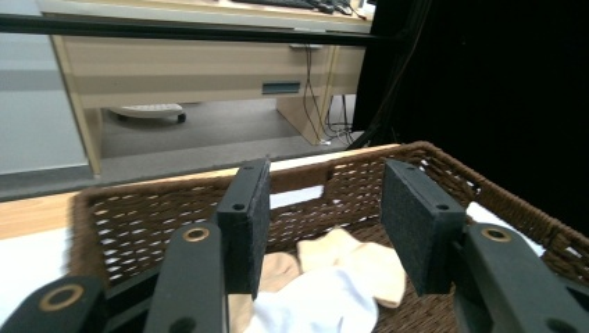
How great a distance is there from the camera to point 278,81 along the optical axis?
1569 millimetres

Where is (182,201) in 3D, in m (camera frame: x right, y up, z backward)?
(-0.101, -0.032, -0.271)

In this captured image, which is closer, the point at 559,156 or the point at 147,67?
the point at 559,156

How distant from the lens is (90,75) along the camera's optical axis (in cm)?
117.9

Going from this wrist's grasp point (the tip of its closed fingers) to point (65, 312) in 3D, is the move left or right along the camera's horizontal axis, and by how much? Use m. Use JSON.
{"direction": "left", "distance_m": 0.047}

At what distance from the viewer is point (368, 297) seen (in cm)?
29.1

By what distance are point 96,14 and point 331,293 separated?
1.234m

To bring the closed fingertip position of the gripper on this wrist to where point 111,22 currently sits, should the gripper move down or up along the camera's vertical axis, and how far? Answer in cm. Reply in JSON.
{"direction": "up", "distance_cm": 43.9}

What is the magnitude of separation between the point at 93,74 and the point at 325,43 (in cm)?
93.5

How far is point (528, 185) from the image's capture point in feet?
3.878

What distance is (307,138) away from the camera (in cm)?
192.4

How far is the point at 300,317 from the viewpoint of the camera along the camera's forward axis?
0.234m

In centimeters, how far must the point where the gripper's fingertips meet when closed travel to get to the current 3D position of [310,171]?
20.8

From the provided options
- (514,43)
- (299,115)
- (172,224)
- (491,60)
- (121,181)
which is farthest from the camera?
(299,115)

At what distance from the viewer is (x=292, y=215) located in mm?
338

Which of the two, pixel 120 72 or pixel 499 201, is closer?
pixel 499 201

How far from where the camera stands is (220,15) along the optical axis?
122.5 centimetres

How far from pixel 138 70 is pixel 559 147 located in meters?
1.645

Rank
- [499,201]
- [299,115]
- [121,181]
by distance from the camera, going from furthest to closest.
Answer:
[299,115] > [121,181] > [499,201]

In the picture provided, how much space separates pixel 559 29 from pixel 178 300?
144.0 cm

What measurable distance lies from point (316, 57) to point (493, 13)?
0.792m

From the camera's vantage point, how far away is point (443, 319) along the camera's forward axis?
0.306m

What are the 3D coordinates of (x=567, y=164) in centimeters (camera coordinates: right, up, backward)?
(96.5, 0.8, -105.9)

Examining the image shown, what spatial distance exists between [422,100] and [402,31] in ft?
1.296

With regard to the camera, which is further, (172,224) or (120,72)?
(120,72)

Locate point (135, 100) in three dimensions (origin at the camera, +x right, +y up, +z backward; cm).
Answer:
(-69.7, 28.9, -131.0)

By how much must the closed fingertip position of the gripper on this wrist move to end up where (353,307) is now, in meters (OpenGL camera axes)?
(0.047, -0.129, -0.178)
